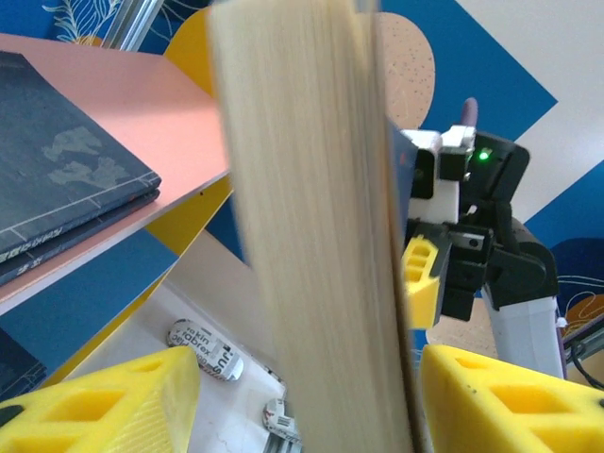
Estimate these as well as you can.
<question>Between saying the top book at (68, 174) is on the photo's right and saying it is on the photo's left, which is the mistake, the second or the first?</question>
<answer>the first</answer>
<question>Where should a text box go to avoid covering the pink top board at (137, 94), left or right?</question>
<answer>right</answer>
